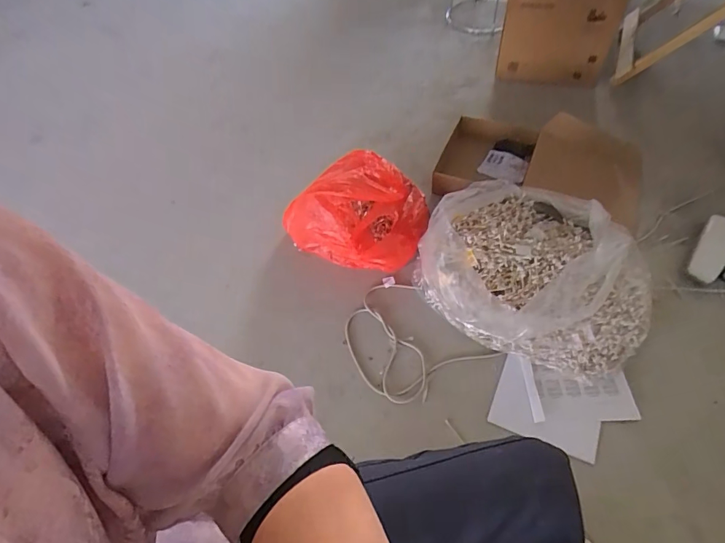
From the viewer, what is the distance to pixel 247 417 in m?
0.263

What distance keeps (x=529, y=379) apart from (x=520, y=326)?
0.507 ft

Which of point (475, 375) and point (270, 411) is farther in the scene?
point (475, 375)

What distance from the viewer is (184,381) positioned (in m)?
0.237

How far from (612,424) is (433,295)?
483mm

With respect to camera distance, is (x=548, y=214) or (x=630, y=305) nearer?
(x=630, y=305)

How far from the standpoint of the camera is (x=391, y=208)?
1.188 meters

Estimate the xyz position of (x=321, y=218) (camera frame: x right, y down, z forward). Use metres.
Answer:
(-0.110, -0.142, 1.179)

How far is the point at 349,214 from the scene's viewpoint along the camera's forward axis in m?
1.220

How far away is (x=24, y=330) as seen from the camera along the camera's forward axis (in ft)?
0.560

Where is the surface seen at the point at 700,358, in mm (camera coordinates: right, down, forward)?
(774, 199, 998)

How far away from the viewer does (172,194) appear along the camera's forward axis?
1.452 meters

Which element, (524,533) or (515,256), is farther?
(515,256)

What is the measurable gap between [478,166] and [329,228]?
0.714 m

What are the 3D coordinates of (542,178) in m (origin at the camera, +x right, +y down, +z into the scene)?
(0.615, -0.317, 1.487)

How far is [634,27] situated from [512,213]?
127.0 centimetres

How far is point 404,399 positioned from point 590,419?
1.310 feet

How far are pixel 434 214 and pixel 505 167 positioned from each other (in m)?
0.568

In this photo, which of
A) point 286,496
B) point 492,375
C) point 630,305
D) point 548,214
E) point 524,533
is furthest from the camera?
point 548,214

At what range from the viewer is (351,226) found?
1.221 meters

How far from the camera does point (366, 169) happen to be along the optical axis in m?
1.252

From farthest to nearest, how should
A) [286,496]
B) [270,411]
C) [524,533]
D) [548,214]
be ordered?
[548,214], [524,533], [270,411], [286,496]

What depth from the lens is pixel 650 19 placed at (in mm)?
1766
